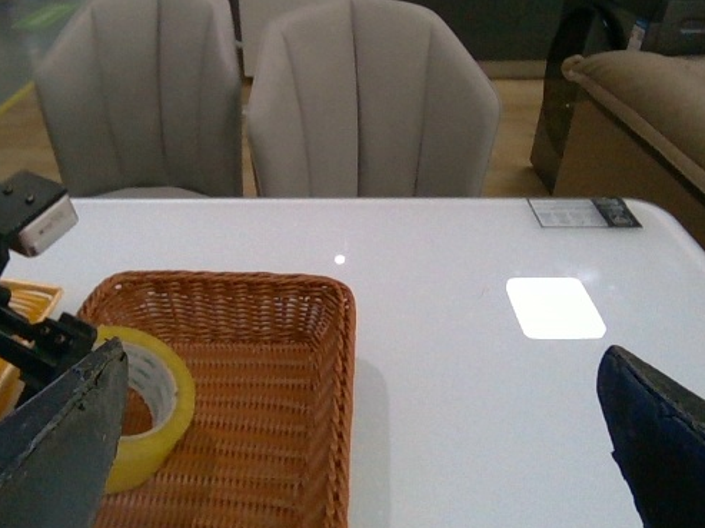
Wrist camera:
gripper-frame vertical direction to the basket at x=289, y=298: down
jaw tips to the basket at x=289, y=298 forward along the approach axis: 36cm
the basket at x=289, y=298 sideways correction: 3cm to the left
